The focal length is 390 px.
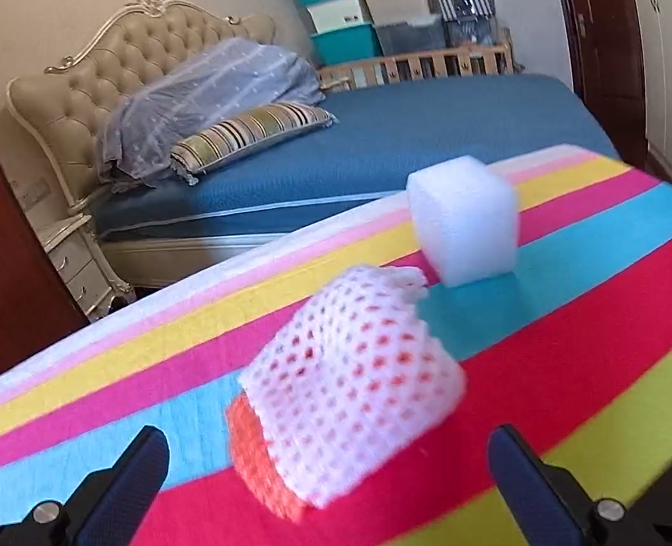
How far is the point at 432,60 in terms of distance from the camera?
279.4 centimetres

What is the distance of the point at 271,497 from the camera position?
14.5cm

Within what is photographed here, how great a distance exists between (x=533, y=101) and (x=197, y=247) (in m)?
1.325

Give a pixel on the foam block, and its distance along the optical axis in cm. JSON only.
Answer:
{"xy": [463, 221], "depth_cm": 21.0}

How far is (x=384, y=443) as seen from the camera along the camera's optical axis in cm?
13.0

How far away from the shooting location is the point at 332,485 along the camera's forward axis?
0.128m

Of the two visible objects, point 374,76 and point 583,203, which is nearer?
point 583,203

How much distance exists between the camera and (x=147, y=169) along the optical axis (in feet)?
4.456

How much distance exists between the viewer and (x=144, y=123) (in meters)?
1.353

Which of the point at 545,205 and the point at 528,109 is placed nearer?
the point at 545,205

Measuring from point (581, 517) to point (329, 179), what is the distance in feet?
3.090

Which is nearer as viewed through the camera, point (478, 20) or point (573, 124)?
point (573, 124)

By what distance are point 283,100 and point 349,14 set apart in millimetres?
1748

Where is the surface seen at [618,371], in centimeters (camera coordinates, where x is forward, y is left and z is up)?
(15.3, -14.3, -4.4)

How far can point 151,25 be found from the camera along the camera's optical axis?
5.604ft

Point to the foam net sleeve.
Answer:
(348,385)

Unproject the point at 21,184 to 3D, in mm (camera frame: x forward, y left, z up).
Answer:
(1279, 1378, 446)

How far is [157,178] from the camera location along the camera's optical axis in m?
1.364

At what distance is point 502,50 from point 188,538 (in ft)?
10.842

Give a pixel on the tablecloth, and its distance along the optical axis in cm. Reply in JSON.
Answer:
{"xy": [582, 409], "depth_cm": 14.4}
